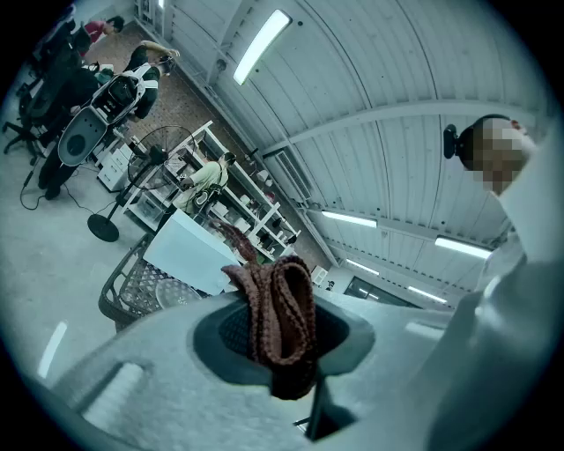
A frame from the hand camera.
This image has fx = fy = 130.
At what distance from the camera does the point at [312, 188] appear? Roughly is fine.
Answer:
3.2 meters
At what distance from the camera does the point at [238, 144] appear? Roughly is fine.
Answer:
2.6 meters
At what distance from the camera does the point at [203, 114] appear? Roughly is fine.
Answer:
2.0 meters
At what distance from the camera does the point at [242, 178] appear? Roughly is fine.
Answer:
2.5 meters
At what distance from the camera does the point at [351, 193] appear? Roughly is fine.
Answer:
2.5 meters
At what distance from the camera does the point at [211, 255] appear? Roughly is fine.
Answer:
0.6 meters
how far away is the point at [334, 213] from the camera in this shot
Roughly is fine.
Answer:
2.7 meters
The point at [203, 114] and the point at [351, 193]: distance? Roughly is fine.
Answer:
3.4 meters
